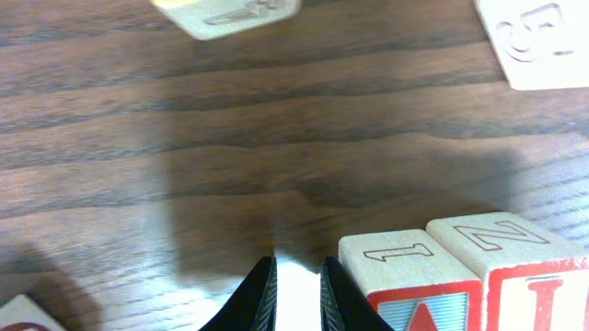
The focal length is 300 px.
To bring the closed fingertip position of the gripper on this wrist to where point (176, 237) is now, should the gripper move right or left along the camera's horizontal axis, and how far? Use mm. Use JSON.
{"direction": "left", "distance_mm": 37}

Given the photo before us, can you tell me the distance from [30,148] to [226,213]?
0.06 meters

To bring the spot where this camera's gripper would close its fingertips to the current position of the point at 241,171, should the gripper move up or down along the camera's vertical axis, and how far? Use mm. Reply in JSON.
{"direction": "up", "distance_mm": 32}

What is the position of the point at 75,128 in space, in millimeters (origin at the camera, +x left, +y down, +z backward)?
(64, -11, -85)

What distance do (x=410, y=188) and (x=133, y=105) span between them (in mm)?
88

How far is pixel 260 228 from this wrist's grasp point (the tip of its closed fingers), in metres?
0.02

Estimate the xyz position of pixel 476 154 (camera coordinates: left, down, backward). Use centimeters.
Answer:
(-5.8, -0.4, -9.6)

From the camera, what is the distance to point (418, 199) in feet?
0.32

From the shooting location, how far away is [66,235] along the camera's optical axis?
91 mm

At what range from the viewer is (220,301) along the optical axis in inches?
3.93

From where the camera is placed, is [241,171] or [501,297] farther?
[241,171]

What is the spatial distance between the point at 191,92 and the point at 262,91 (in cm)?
2.0

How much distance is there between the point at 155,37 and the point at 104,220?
0.06 meters

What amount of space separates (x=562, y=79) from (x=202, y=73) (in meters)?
0.09

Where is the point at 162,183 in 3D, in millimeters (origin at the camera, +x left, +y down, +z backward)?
(41, 5, -90)

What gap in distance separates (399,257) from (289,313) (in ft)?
0.15

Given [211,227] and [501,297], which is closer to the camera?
[501,297]

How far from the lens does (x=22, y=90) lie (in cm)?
8.2

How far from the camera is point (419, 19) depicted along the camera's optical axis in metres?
0.09

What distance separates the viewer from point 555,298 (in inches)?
2.86

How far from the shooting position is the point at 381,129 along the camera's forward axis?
0.302ft

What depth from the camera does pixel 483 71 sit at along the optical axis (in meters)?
0.09

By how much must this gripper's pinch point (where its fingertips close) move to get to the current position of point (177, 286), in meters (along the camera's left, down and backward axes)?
(0.038, 0.006, -0.002)

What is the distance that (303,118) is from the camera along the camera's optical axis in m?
0.09
